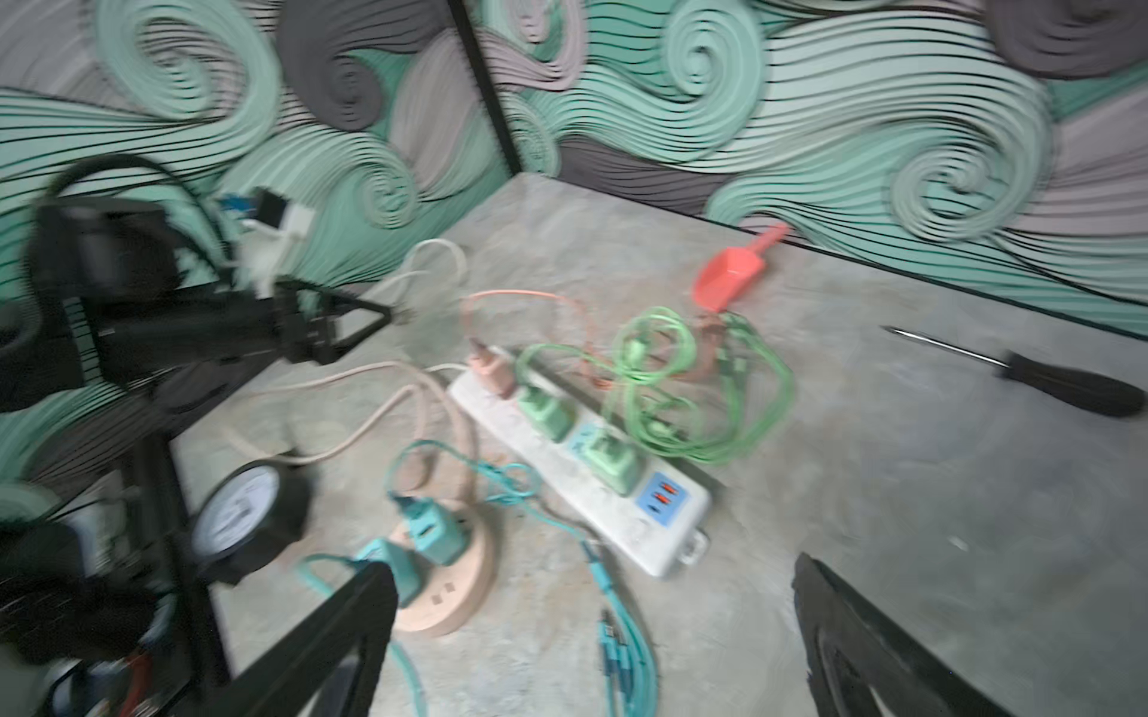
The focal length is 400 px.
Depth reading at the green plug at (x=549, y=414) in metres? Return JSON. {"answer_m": 0.361}
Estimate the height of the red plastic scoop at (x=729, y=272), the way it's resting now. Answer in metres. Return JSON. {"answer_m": 0.032}
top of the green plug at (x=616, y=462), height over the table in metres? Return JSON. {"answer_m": 0.079}
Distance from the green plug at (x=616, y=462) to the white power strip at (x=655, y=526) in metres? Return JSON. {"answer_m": 0.060}
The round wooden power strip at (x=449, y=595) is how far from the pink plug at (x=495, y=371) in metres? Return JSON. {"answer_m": 0.187}
